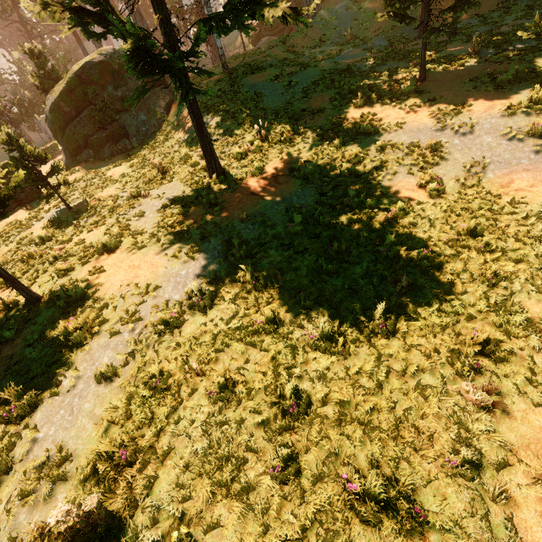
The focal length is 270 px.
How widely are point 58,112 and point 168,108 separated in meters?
6.49

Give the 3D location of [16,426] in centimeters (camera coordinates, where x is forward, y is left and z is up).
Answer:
(466, 437, -267)

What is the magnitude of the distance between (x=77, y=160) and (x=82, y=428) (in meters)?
21.0

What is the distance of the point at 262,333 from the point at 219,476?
7.90 ft

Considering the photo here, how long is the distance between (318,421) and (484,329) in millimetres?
3511

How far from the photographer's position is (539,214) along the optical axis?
22.0ft

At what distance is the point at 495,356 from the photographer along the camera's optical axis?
4480mm

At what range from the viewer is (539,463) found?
3.34 m

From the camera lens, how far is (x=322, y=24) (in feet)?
74.9

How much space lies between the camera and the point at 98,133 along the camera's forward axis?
17453mm

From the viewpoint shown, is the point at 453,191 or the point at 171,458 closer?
the point at 171,458

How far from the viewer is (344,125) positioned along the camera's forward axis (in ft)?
38.9

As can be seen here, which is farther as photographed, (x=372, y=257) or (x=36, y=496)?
(x=372, y=257)

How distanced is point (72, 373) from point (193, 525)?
3.63 meters

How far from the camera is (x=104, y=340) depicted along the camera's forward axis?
19.0ft

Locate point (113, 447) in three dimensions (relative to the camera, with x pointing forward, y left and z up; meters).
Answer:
(3.94, 2.29, -2.57)

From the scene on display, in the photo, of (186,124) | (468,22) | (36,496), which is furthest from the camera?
(468,22)

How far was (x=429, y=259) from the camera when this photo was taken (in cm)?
635

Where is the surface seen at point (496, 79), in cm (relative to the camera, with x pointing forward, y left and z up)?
(996, -830, 705)

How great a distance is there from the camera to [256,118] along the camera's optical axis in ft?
47.3

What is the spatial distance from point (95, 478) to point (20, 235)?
511 inches

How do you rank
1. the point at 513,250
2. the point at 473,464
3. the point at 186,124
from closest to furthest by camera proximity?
the point at 473,464, the point at 513,250, the point at 186,124

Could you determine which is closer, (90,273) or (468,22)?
(90,273)
